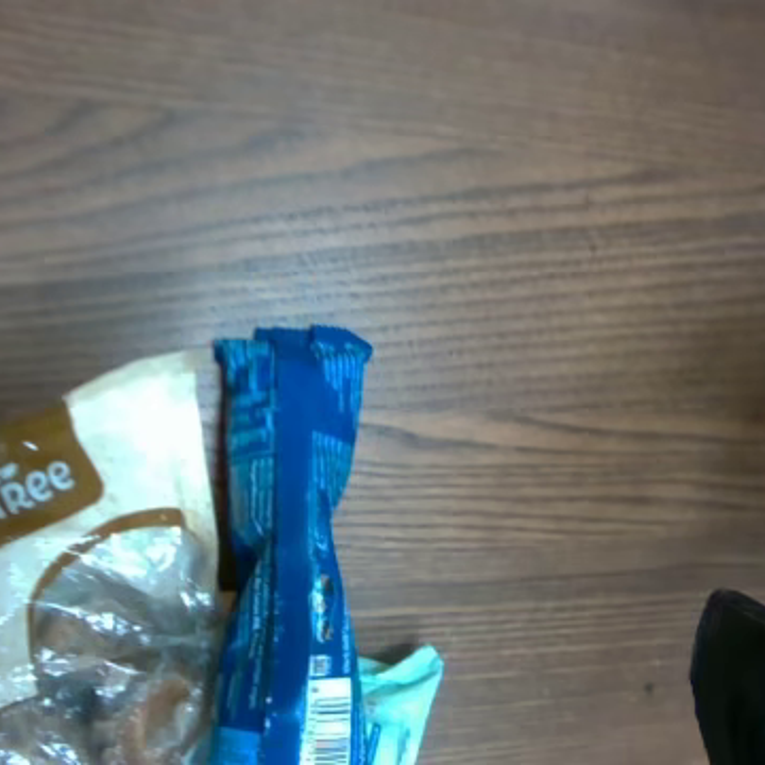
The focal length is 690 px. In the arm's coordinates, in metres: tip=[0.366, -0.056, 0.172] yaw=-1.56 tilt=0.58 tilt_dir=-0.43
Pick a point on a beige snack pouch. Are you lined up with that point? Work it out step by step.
Beige snack pouch: at (41, 511)
Where the gripper would land: (198, 505)
Gap right in the image ≈ -0.051 m
Gap up in the image ≈ 0.001 m
Image right, in the arm's axes = (cos(yaw), sin(yaw)) = (cos(-1.56), sin(-1.56)) = (0.011, -1.000)
Image up, in the arm's axes = (-sin(yaw), cos(yaw)) = (1.000, 0.011)
Move = gap right · image right + gap up · image up = -0.051 · (0.011, -1.000) + 0.001 · (1.000, 0.011) = (0.000, 0.051) m
New position = tip + move = (0.366, -0.056) + (0.000, 0.051) = (0.366, -0.005) m
Length of the move = √(0.000² + 0.051²) = 0.051 m
Lined up (within 0.02 m)? 0.051 ≥ 0.02, so no
